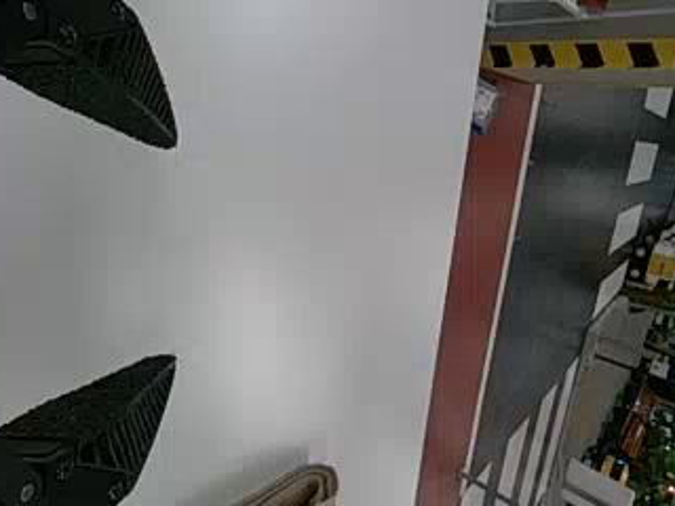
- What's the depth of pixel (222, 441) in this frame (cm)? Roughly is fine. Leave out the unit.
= 38
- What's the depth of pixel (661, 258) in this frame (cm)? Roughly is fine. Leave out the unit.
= 727
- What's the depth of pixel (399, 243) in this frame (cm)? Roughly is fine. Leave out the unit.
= 51
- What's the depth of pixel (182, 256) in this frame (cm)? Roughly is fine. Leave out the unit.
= 31
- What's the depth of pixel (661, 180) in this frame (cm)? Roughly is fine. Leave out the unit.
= 757
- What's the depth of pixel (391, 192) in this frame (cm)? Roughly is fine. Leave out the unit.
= 47
